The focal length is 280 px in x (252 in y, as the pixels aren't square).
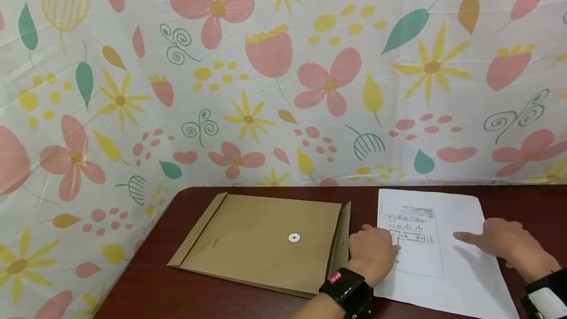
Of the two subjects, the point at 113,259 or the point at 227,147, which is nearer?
the point at 113,259

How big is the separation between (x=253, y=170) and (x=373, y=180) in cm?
31.0

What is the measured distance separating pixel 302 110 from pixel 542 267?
451mm

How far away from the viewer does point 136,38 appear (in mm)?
534

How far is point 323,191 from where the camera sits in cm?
77.1

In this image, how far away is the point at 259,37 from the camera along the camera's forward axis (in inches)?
19.18

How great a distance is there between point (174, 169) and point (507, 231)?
73.7cm

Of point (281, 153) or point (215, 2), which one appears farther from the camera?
point (281, 153)

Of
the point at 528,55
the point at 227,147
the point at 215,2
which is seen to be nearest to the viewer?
the point at 528,55

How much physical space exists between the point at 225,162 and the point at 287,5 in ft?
1.430

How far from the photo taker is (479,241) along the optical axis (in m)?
0.458

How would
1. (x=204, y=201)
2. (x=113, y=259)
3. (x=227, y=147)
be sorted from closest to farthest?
1. (x=113, y=259)
2. (x=227, y=147)
3. (x=204, y=201)

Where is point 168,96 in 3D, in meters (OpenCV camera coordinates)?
(-0.255, -0.154, 0.619)

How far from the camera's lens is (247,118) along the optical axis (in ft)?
2.033

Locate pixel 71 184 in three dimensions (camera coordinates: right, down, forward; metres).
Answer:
(-0.349, 0.045, 0.463)

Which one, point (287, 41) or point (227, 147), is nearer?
point (287, 41)

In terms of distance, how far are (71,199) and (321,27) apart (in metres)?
0.519

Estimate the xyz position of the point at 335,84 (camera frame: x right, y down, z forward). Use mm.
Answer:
(100, -158, 540)

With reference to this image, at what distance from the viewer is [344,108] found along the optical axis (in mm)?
576

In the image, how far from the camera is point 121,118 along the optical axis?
1.973 feet

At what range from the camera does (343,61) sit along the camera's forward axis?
0.507 m

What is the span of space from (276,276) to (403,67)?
479mm

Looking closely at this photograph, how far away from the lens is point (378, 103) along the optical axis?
55.4 centimetres
